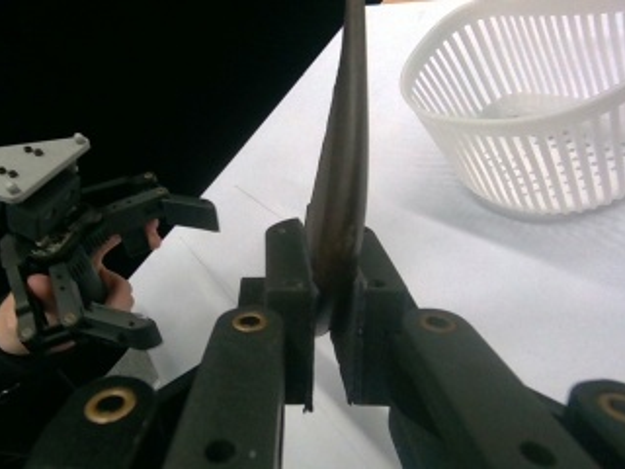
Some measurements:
[INFO] pixel 159,53 camera range: 100 centimeters
[INFO] depth at pixel 75,61: 91 centimeters
[INFO] camera range to pixel 415,170: 36 centimeters
[INFO] depth of pixel 161,122: 106 centimeters
[INFO] 3D distance between pixel 526,372 and pixel 415,170: 18 centimeters
[INFO] lens-to-pixel 407,98 distance: 27 centimeters
